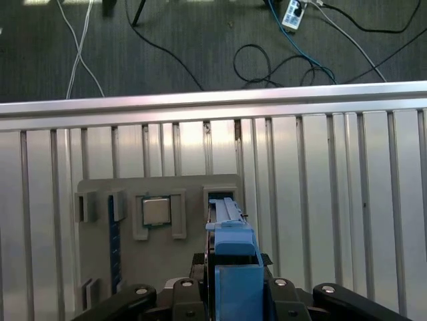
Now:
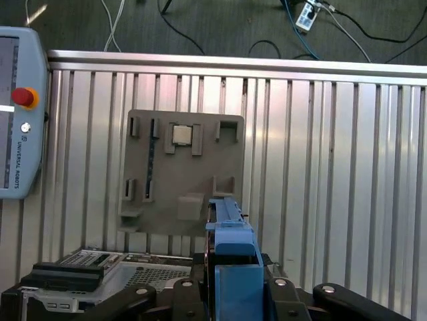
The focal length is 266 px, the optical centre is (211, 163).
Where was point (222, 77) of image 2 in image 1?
[204, 120]
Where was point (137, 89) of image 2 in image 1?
[87, 149]
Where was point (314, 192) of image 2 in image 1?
[348, 268]
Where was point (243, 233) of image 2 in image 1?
moved
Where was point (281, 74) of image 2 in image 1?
[285, 108]
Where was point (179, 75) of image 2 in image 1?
[145, 124]
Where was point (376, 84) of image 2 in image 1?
[417, 109]
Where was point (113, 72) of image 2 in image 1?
[52, 129]
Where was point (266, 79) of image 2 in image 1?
[266, 117]
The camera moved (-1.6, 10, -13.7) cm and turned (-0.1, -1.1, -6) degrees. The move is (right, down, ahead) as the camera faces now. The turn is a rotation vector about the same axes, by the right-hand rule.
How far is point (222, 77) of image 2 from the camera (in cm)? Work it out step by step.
In image 1: (204, 120)
Lens distortion: small
Corrected for the turn = (204, 120) rotated by (0.1, 1.1, 6) degrees = (214, 119)
Parallax in y = 119 − 77 = 42 px
Pixels from centre = 119 − 163 = -44 px
Depth = (focal length × move down − pixels from centre × move ahead) ÷ parallax = (266 × 10 − (-44) × (-13.7)) ÷ 42 = (2660 − 602.8) ÷ 42 = 2057.2 ÷ 42 = 49.0 cm
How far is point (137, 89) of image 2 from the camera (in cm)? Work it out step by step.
In image 1: (87, 149)
Lens distortion: small
Corrected for the turn = (87, 149) rotated by (0.1, 1.1, 6) degrees = (95, 136)
Parallax in y = 136 − 89 = 47 px
Pixels from centre = 136 − 163 = -27 px
Depth = (focal length × move down − pixels from centre × move ahead) ÷ parallax = (266 × 10 − (-27) × (-13.7)) ÷ 47 = (2660 − 369.9) ÷ 47 = 2290.1 ÷ 47 = 48.7 cm
